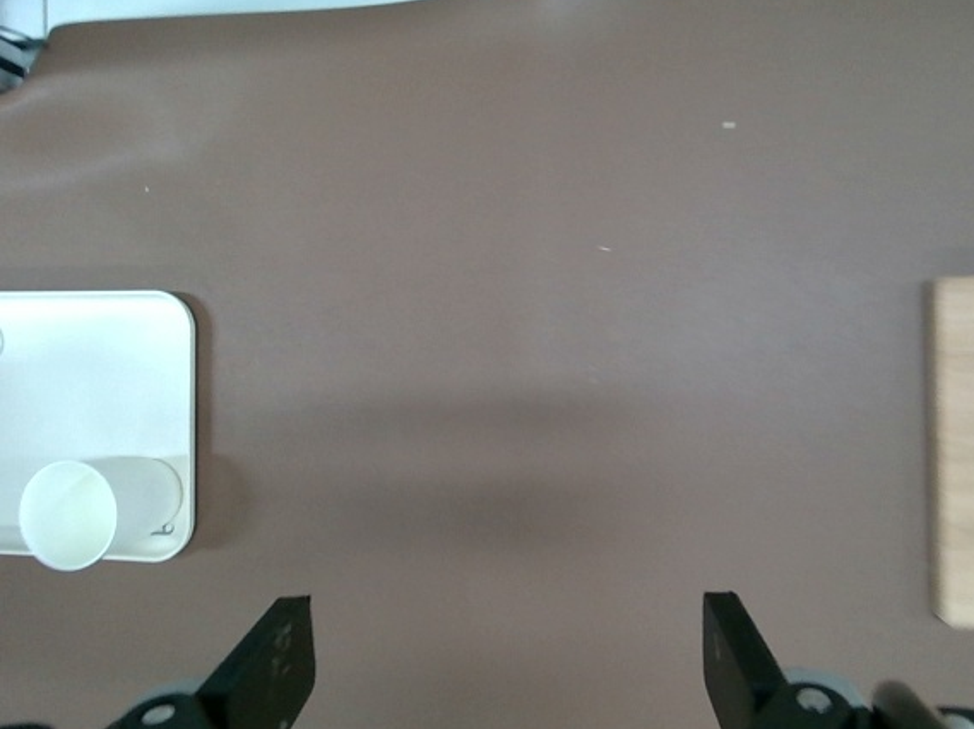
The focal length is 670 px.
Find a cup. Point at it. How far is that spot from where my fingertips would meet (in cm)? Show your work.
Where the fingertips would meet: at (508, 604), depth: about 16.4 cm
Cup: at (86, 510), depth: about 50.1 cm
Ahead = object depth - fingertip depth = 50.1 - 16.4 = 33.7 cm
Right of the fingertips: about -34.5 cm
Down from the fingertips: about 5.3 cm
Straight-line distance = sqrt(ahead^2 + right^2 + down^2) = sqrt(33.7^2 + (-34.5)^2 + 5.3^2) = 48.5 cm
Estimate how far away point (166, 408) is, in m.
0.538
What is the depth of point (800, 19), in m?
0.477
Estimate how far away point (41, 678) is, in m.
0.557
